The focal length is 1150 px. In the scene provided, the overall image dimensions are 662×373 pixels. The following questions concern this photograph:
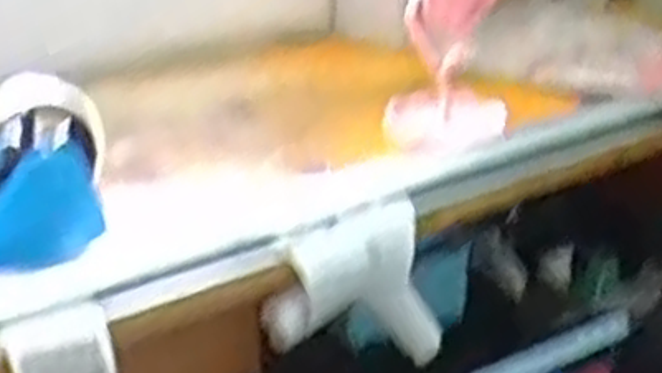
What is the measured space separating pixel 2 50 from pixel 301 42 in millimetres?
322

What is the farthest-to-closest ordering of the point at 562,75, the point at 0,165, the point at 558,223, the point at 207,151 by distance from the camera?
the point at 558,223 → the point at 562,75 → the point at 207,151 → the point at 0,165

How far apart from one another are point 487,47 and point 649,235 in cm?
26.4

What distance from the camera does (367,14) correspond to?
122.7 centimetres

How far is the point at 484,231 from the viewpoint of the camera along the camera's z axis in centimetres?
124.9

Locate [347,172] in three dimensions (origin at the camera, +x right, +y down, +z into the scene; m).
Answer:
(0.013, -0.011, 0.916)

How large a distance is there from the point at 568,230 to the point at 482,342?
0.155 m

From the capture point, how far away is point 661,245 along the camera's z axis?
1208 mm

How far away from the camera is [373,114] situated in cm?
98.7

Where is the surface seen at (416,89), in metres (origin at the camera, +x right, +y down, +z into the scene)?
(0.076, -0.085, 1.012)

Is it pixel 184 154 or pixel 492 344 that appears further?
pixel 492 344

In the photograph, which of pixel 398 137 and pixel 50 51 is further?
pixel 50 51

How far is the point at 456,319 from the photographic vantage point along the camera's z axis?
125.1cm

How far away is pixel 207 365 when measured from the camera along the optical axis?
3.990 feet

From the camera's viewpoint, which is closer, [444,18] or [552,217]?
[444,18]

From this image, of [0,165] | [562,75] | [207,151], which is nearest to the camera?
[0,165]

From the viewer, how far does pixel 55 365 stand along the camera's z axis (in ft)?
2.108

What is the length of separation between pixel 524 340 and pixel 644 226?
186 millimetres

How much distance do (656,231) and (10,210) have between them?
731 mm

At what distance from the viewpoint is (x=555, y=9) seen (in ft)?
4.476

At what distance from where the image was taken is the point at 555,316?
127.8 centimetres

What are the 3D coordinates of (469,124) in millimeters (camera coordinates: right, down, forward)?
(118, -53, 977)

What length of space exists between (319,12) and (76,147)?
0.544 m
